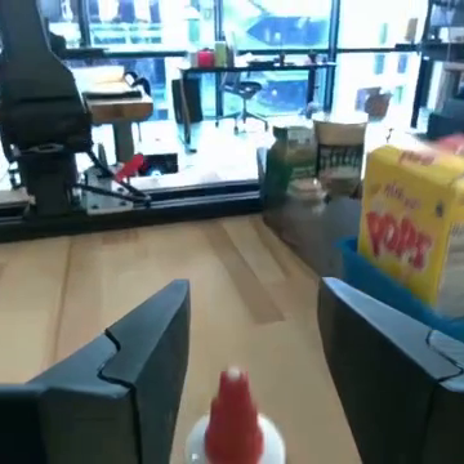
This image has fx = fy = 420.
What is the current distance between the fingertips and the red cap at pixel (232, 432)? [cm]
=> Around 3.2 centimetres
